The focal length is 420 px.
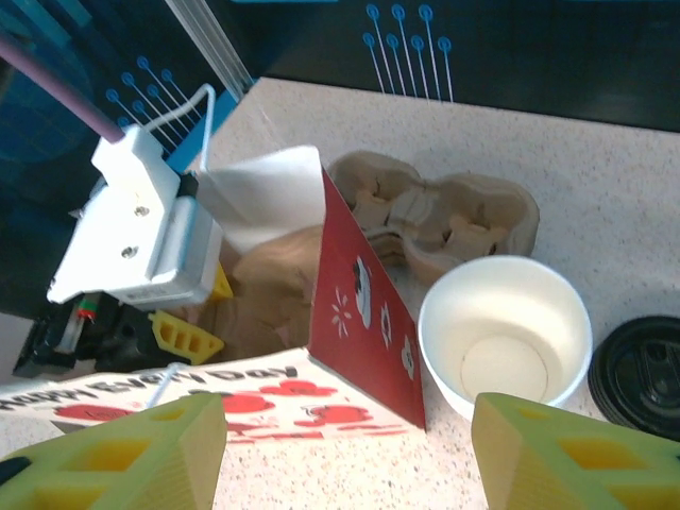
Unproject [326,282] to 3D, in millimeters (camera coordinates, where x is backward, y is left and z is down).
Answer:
(-190, 7, 10)

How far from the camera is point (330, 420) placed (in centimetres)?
29.1

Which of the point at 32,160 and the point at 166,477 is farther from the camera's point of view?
the point at 32,160

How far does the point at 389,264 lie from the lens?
1.399 feet

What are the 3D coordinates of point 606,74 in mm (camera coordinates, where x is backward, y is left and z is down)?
(-423, -272, -190)

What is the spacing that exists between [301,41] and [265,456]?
1.869 feet

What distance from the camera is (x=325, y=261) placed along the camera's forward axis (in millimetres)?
193

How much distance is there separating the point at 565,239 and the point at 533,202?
9.7cm

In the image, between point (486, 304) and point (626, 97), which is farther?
point (626, 97)

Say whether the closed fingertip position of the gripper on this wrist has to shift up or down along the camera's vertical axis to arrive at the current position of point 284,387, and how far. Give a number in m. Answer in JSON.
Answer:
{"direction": "down", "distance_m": 0.029}

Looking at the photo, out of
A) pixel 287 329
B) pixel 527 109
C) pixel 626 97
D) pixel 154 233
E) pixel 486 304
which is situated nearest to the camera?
pixel 154 233

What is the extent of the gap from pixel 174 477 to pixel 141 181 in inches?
5.18

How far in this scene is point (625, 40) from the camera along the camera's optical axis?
388 millimetres

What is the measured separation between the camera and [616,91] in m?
0.432

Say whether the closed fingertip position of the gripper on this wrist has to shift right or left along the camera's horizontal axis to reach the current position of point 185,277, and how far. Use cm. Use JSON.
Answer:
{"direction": "left", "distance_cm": 6.5}

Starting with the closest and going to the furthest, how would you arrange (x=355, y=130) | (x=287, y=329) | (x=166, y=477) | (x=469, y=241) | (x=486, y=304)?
(x=166, y=477) → (x=486, y=304) → (x=287, y=329) → (x=469, y=241) → (x=355, y=130)

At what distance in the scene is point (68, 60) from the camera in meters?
0.578

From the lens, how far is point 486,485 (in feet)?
0.282

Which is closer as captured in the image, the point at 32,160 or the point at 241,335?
the point at 241,335

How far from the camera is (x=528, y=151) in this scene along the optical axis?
0.485 m

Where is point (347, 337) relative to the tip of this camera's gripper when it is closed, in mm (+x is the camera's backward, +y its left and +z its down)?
(-116, -2, 5)

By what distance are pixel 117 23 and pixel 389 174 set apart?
500 mm

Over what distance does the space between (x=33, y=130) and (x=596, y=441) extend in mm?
721

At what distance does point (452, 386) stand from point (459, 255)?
0.193 meters

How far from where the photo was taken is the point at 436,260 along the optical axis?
35.0cm

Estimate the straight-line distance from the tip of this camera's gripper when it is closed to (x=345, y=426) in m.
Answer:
0.248

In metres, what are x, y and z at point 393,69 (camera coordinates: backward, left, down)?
(-0.576, -0.072, -0.264)
